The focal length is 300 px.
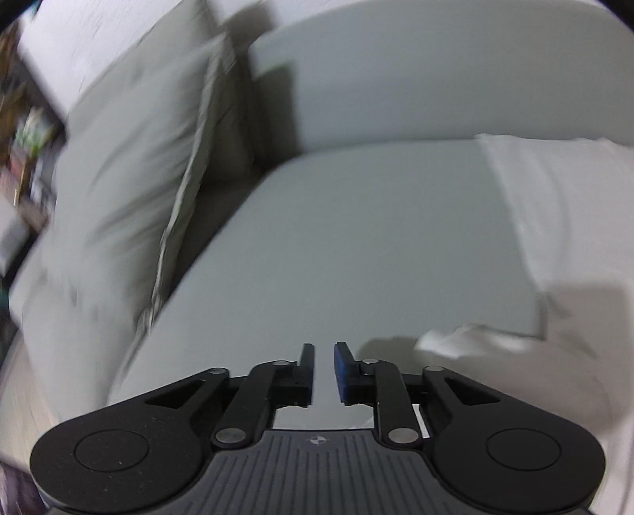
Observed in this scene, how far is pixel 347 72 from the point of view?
15.97 inches

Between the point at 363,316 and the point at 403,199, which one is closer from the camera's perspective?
the point at 363,316

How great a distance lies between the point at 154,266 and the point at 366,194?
0.291m

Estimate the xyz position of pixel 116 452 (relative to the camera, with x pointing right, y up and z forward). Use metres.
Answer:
(-0.048, -0.040, 0.049)

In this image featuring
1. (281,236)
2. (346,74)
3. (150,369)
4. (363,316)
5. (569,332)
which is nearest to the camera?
(569,332)

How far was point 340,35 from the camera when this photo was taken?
1.225 feet

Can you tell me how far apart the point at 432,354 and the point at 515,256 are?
4.51 inches

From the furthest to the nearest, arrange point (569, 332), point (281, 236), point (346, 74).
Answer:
point (346, 74) → point (281, 236) → point (569, 332)

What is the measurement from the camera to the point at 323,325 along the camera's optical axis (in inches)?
9.28

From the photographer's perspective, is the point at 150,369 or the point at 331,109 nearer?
the point at 150,369

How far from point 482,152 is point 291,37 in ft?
1.295

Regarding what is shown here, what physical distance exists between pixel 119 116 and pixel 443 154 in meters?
0.559

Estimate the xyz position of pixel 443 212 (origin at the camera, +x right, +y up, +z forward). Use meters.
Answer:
(0.122, 0.067, 0.271)

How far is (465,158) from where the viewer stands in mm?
316

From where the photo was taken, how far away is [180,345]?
282 millimetres

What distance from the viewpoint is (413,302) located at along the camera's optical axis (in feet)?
0.716

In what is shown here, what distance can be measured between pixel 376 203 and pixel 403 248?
8.1 cm

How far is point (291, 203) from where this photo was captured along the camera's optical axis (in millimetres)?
384

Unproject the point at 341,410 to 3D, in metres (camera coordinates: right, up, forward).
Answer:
(0.014, -0.085, 0.181)

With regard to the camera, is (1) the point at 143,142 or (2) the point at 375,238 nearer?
(2) the point at 375,238

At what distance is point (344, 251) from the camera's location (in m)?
0.284

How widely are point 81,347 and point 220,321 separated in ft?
0.986

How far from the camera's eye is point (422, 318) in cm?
20.6
